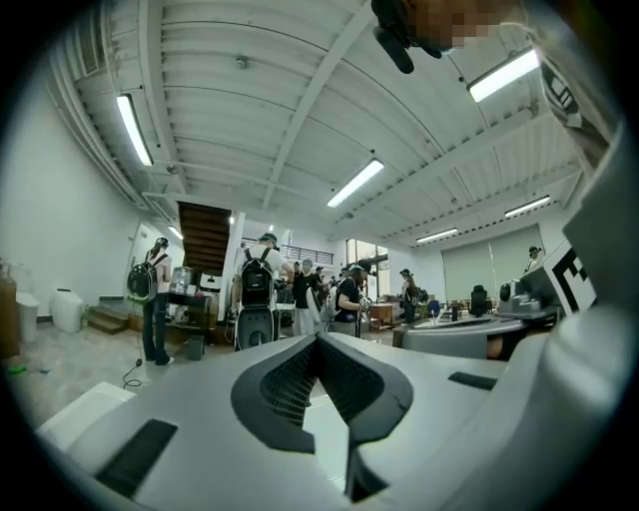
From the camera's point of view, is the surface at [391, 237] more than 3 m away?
yes
